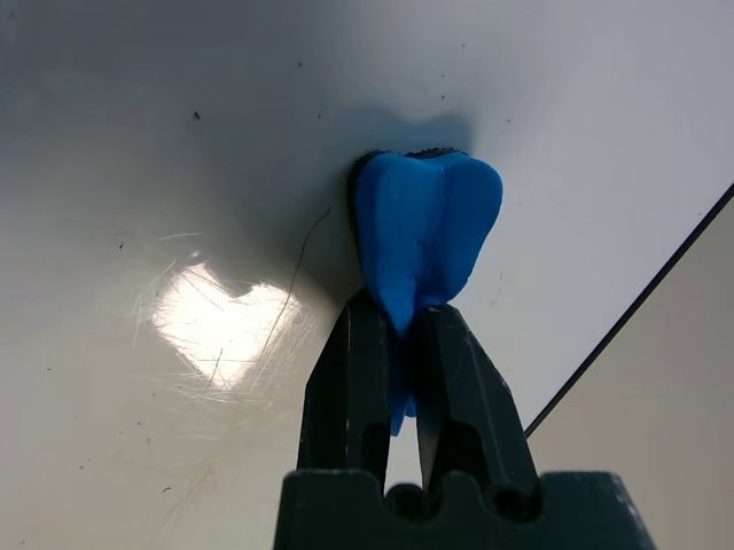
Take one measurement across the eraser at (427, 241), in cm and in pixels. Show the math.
Actual size ≈ 3.1 cm
Endpoints: (358, 244), (484, 240)
Size in pixels = √((484 − 358)² + (244 − 240)²) = 126 px
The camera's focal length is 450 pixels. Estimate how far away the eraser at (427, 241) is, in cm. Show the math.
Depth = focal length × actual size / size in pixels = 450 × 3.1 / 126 = 11.1 cm
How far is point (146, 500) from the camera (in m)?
0.149
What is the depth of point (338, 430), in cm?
8.3
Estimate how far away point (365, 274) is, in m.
0.109
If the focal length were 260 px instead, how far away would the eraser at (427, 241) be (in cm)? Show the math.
Depth = focal length × actual size / size in pixels = 260 × 3.1 / 126 = 6.4 cm
